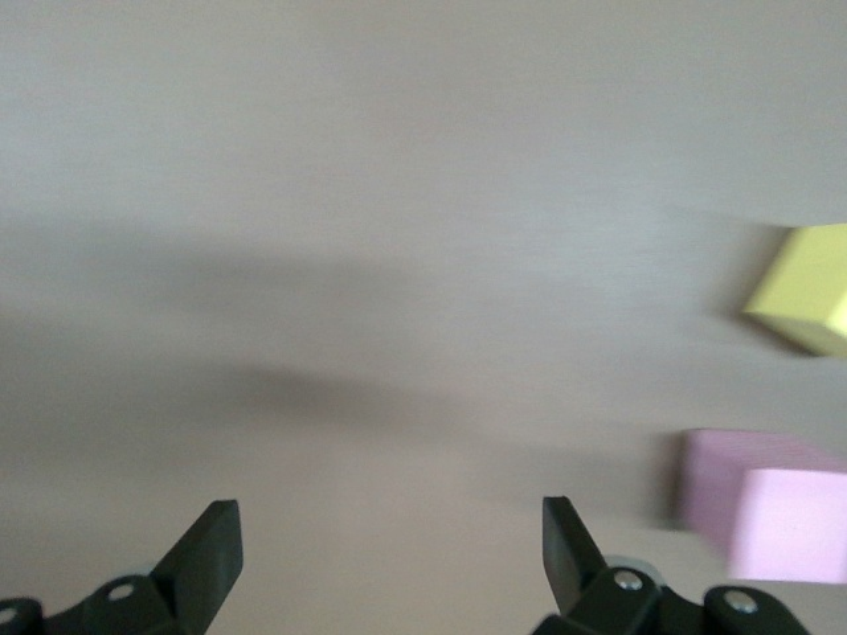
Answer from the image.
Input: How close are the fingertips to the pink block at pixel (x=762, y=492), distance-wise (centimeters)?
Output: About 21.7 centimeters straight-line.
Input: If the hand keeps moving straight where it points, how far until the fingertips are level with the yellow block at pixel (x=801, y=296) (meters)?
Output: Approximately 0.119 meters.
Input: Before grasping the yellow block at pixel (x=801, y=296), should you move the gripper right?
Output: Yes
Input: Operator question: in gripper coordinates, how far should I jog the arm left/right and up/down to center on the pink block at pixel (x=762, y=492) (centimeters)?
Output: It's 18.9 centimeters right and 4.3 centimeters down.
